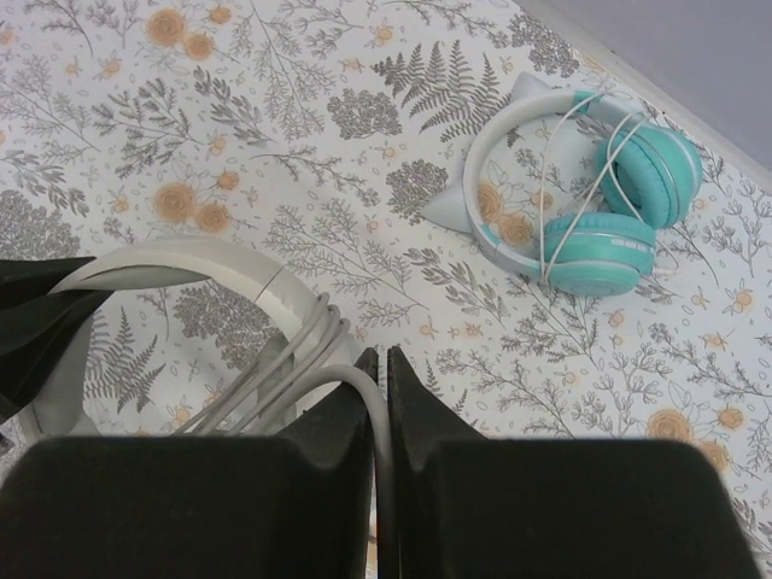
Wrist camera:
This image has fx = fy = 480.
What is the current distance between the fingertips and the teal headphones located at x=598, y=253?
(1) 17.3 cm
(2) 26.7 cm
2
State the distance between the gripper fingertips and the ear cup located at x=658, y=153.
(1) 21.4 cm
(2) 9.4 cm
(3) 14.2 cm
(4) 32.3 cm
4
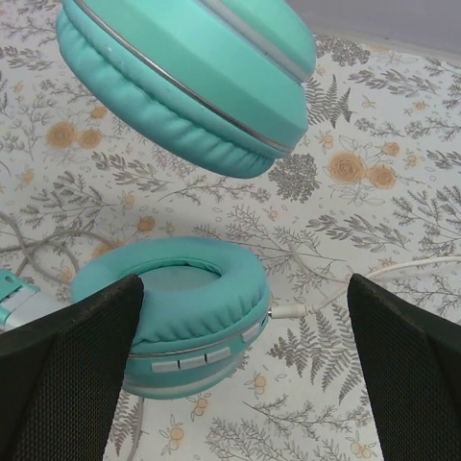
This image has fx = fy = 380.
What is the current distance between the fingertips and the teal headphones located at x=205, y=76?
(1) 25.3 cm
(2) 4.2 cm
(3) 7.7 cm
(4) 13.9 cm
3
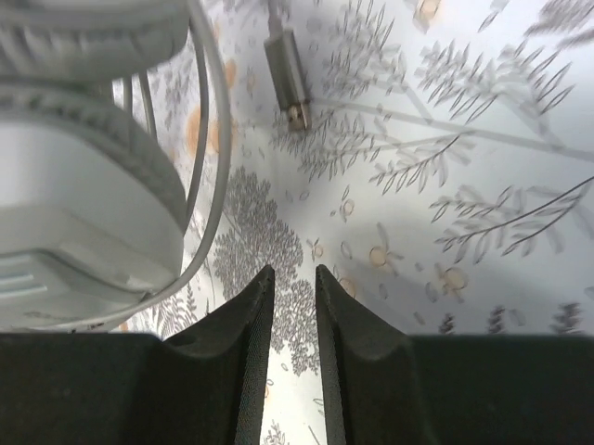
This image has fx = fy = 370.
What is the current distance between the fingertips and the white-grey headphones?
(1) 4.2 cm
(2) 7.9 cm
2
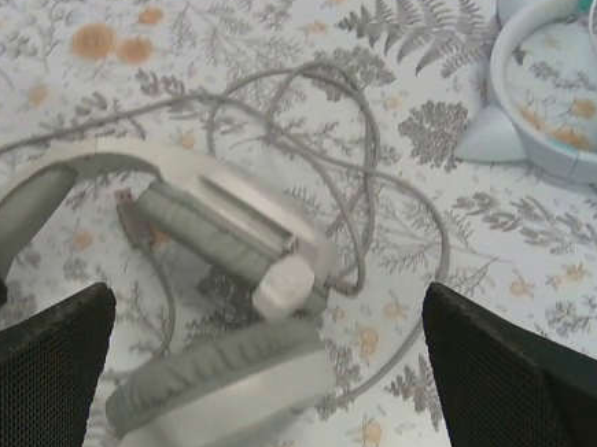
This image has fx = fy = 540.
What is the current distance between the fingertips and the padded ear cup located at x=170, y=210?
(1) 7.0 cm
(2) 3.5 cm
(3) 28.1 cm
(4) 14.1 cm
4
